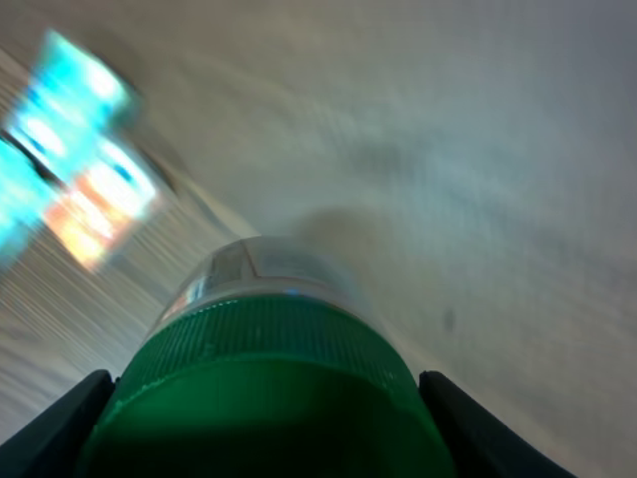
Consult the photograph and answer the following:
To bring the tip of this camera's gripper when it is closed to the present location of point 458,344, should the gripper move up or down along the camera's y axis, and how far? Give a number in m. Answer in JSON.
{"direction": "down", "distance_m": 0.029}

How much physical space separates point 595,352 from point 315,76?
23.1 centimetres

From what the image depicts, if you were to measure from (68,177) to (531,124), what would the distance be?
0.279 meters

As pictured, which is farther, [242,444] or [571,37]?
[571,37]

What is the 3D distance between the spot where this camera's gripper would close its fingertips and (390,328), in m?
0.187

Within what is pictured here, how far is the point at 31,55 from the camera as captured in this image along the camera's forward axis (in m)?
0.279

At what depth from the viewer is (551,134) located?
255 millimetres

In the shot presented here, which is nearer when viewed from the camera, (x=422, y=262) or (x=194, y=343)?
(x=194, y=343)

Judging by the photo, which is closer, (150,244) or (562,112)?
(562,112)

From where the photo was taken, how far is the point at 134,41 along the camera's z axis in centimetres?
27.2

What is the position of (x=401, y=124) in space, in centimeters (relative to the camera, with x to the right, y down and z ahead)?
(4.9, -6.8, 26.1)

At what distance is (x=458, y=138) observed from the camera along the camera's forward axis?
0.259 metres

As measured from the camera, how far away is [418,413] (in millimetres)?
67

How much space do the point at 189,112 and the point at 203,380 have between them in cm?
24.5

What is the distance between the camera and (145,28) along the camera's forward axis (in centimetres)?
27.1

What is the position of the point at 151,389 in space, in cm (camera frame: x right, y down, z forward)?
(-2.4, 2.2, 6.0)

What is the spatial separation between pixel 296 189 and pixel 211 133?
66 millimetres

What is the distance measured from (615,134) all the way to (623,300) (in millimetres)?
94

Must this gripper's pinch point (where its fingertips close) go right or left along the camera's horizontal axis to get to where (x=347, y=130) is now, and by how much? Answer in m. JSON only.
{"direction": "right", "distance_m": 0.026}

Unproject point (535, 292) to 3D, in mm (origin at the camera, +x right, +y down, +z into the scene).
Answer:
(126, 31, 263)

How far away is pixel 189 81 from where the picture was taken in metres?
0.271

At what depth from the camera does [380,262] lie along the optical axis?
0.269 m

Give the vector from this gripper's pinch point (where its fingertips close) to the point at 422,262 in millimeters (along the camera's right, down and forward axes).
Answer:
(71, -20, 173)

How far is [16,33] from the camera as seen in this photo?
0.279 meters

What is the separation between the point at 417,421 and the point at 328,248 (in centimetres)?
20.7
